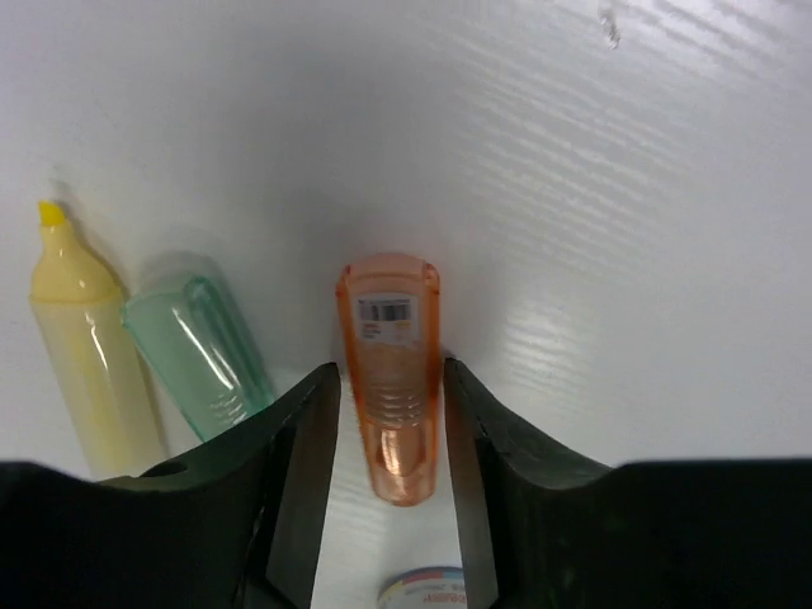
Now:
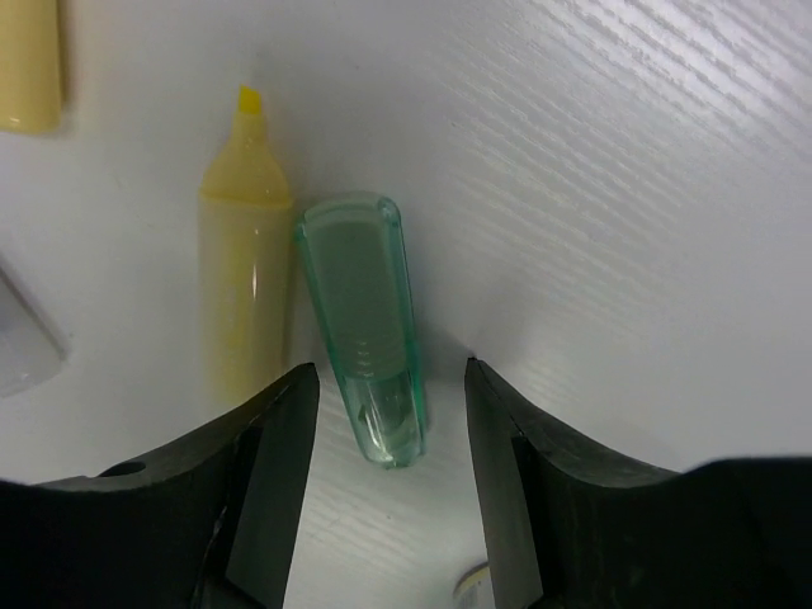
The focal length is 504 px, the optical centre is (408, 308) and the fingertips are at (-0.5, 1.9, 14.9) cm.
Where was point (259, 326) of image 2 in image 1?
[122, 404]
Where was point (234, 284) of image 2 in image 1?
[88, 373]
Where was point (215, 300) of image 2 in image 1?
[76, 386]
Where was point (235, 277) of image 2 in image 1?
[86, 367]
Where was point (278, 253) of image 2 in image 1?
[121, 339]
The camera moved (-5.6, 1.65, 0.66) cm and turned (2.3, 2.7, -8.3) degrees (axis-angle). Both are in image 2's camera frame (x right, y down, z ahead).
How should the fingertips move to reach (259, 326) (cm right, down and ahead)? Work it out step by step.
In image 1: (122, 404)
Lens distortion: small
Corrected for the turn = (122, 404) rotated by (-2.3, -2.7, 8.3) degrees = (75, 382)
Shift in x = 75 − 259 = -184 px
Pixels from centre = 75 − 408 = -333 px
Depth = (focal length × move right − pixels from centre × move ahead) / shift = (504 × (-5.6) − (-333) × 0.66) / (-184) = (-2822.4 − (-219.78)) / (-184) = -2602.62 / (-184) = 14.1 cm
Right of the camera = (x − centre x) × depth / focal length = (259 − 408) × 14.1 / 504 = -4.2 cm
Down from the camera = (y − centre y) × depth / focal length = (326 − 308) × 14.1 / 504 = 0.5 cm
From the fingertips = (right, down, depth) − fingertips = (-4.2, 0.5, 14.1) − (-0.5, 1.9, 14.9) = (-3.7, -1.4, -0.8) cm
Between the fingers? maybe
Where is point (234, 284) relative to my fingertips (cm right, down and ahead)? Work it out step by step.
In image 1: (88, 373)
Lens distortion: small
Corrected for the turn = (88, 373) rotated by (-2.3, -2.7, 8.3) degrees = (44, 346)
Shift in x = 44 − 234 = -190 px
Pixels from centre = 44 − 408 = -364 px
Depth = (focal length × move right − pixels from centre × move ahead) / shift = (504 × (-5.6) − (-364) × 0.66) / (-190) = (-2822.4 − (-240.24)) / (-190) = -2582.16 / (-190) = 13.6 cm
Right of the camera = (x − centre x) × depth / focal length = (234 − 408) × 13.6 / 504 = -4.7 cm
Down from the camera = (y − centre y) × depth / focal length = (284 − 308) × 13.6 / 504 = -0.6 cm
From the fingertips = (right, down, depth) − fingertips = (-4.7, -0.6, 13.6) − (-0.5, 1.9, 14.9) = (-4.2, -2.5, -1.3) cm
Between the fingers? no
